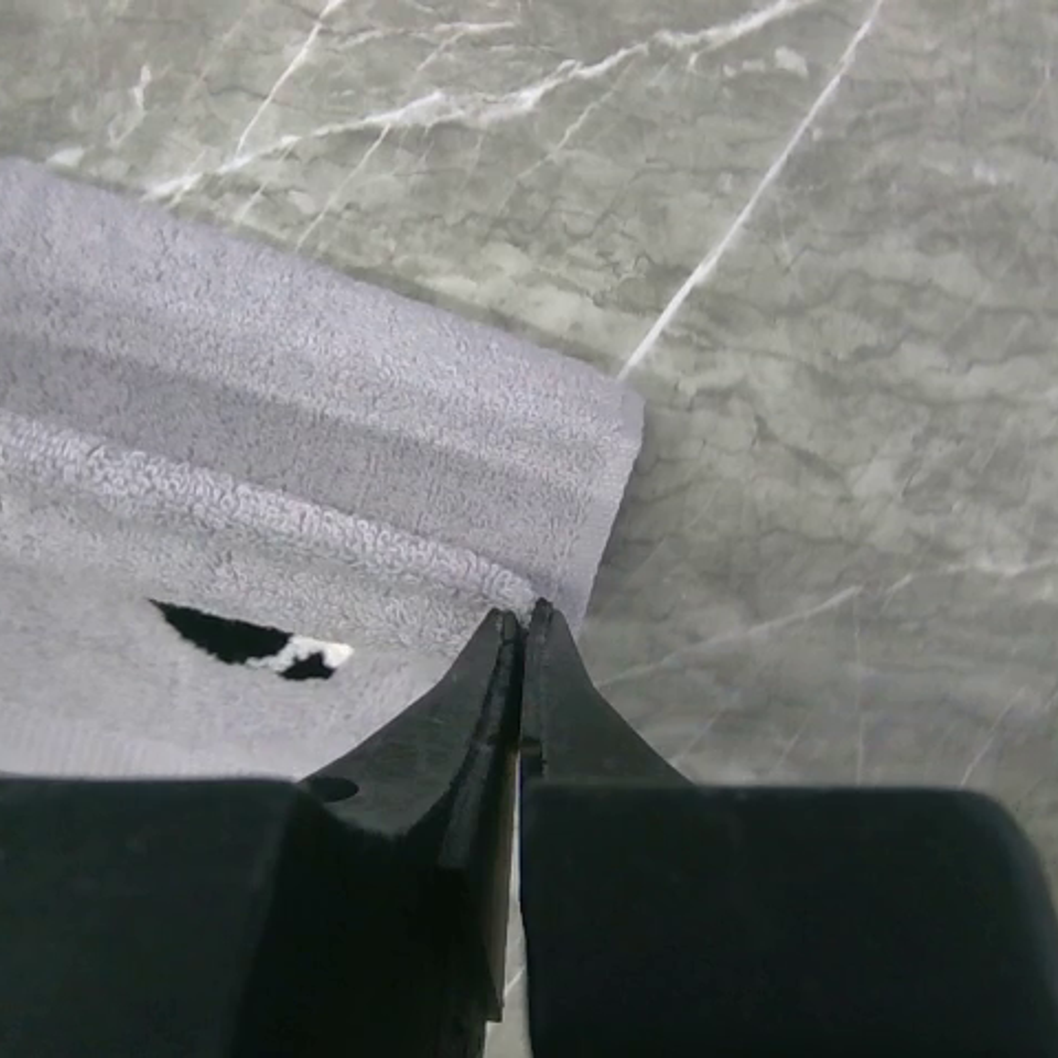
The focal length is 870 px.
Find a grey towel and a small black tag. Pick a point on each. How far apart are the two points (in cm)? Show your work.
Grey towel: pixel (166, 486), depth ≈ 18.7 cm
Small black tag: pixel (243, 640), depth ≈ 20.1 cm
Difference in the image plane ≈ 3.7 cm
Depth difference = 20.1 − 18.7 = 1.4 cm
Distance = √(difference in the image plane² + depth difference²) = √(3.7² + 1.4²) = 4.0 cm
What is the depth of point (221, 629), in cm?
19.9
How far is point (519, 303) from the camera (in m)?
0.211
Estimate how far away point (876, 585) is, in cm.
22.8
